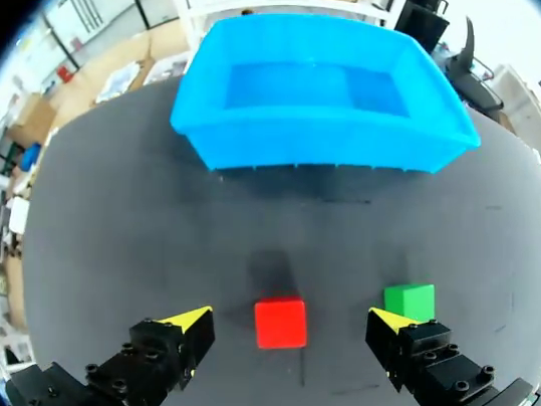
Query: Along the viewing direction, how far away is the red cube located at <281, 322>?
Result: Somewhere near 0.119 m.
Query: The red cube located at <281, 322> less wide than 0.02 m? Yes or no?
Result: No
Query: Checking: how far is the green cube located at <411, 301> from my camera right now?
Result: That's 0.126 m.
